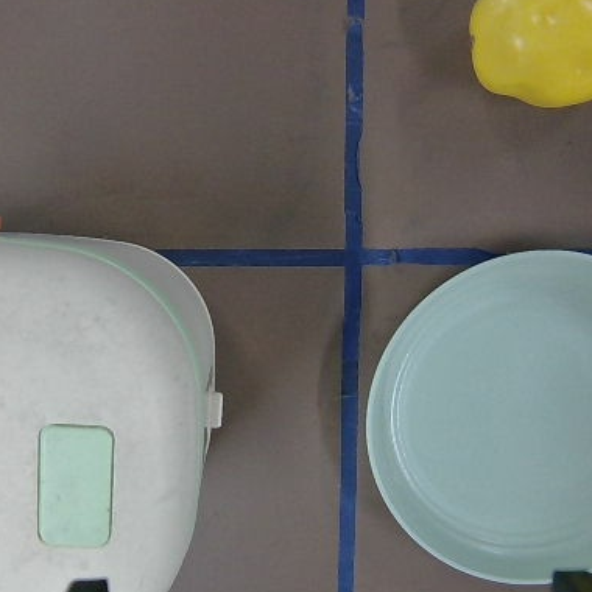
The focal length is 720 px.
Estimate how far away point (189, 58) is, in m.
0.411
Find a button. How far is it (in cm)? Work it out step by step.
Location: (77, 454)
Edges: (76, 426), (76, 546)
Size in pixels = 546 - 426 = 120 px
Physical size ≈ 4.4 cm
Depth = focal length * physical size / size in pixels = 720 * 4.4 / 120 = 26.4 cm
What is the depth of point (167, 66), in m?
0.412
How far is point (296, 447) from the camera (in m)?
0.447
